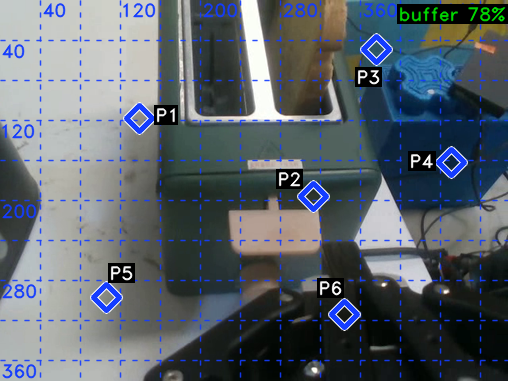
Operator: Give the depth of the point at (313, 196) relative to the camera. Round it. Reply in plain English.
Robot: Close to 28 cm.
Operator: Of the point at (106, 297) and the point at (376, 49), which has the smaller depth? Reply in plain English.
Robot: The point at (106, 297), I think.
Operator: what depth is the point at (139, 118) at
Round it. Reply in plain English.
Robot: Somewhere near 48 cm.
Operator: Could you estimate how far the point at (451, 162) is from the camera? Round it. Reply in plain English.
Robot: About 97 cm.
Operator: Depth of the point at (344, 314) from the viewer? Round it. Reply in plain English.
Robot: The depth is 12 cm.
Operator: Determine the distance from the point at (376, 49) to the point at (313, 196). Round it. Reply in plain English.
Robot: approx 99 cm
